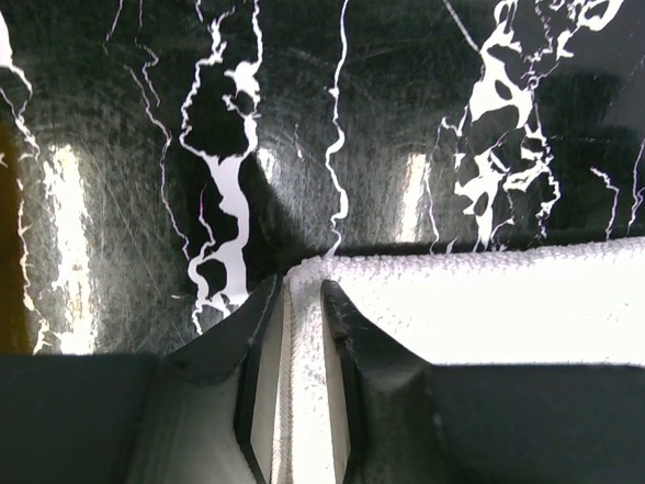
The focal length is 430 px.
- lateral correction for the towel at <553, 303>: right
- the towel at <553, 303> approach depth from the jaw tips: 1.1 centimetres
